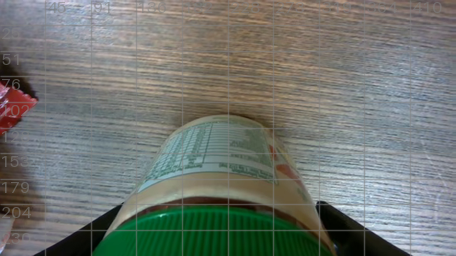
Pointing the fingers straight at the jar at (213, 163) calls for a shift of 0.00m to the left and 0.03m up.
